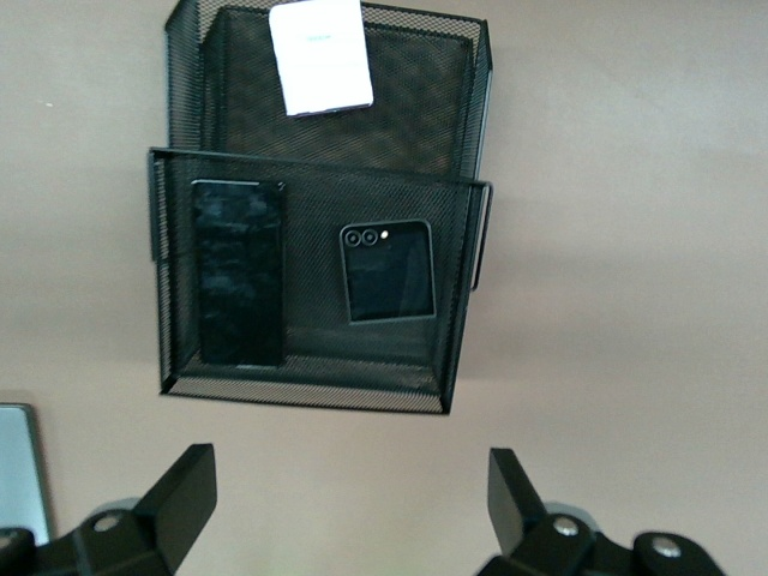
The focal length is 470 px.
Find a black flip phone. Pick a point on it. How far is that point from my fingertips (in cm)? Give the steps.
Where the fingertips would meet: at (356, 458), depth ≈ 16.4 cm
Black flip phone: at (238, 215), depth ≈ 36.4 cm
Ahead = object depth − fingertip depth = 36.4 − 16.4 = 20.0 cm
Right of the fingertips ≈ -10.6 cm
Down from the fingertips ≈ -11.8 cm
Distance = √(ahead² + right² + down²) = √(20.0² + (-10.6)² + (-11.8)²) = 25.5 cm
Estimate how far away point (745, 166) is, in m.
0.505
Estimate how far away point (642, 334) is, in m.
0.554
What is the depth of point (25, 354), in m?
0.525
